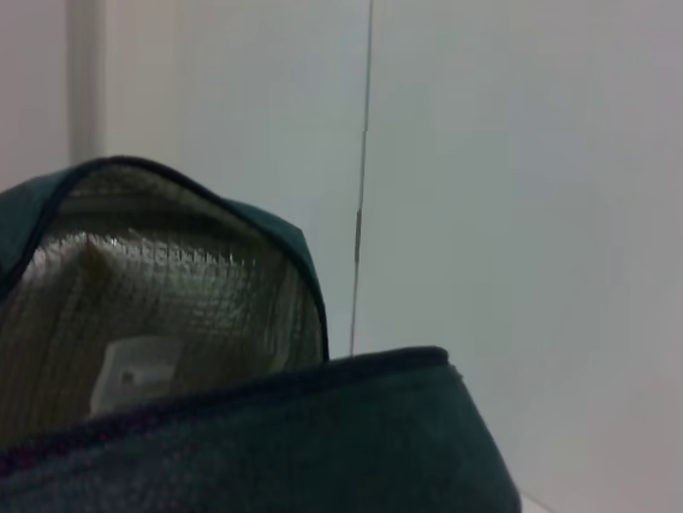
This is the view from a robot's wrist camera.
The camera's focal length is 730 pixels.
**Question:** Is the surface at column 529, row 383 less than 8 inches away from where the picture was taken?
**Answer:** No

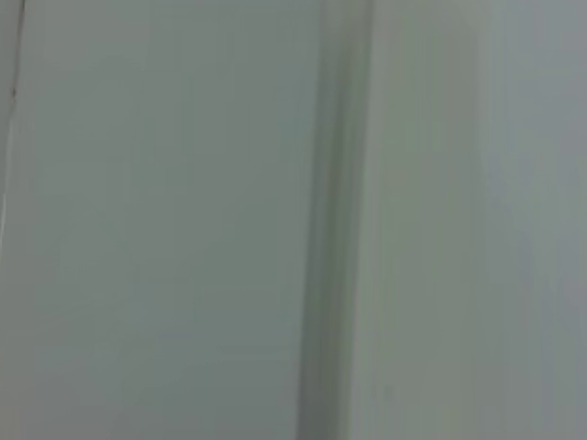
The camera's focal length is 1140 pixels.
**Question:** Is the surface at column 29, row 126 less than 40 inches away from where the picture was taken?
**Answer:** No

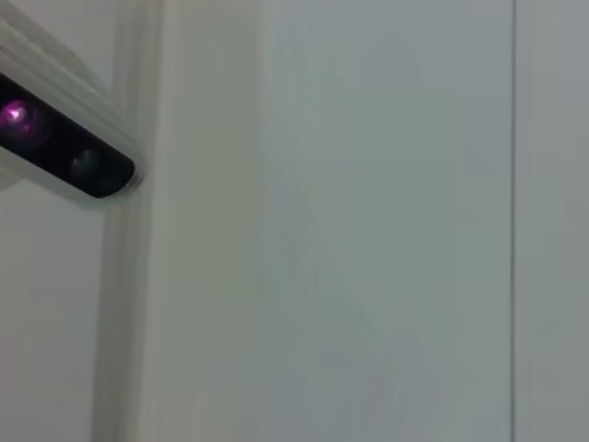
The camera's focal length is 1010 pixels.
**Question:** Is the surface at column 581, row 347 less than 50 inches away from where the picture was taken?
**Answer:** Yes

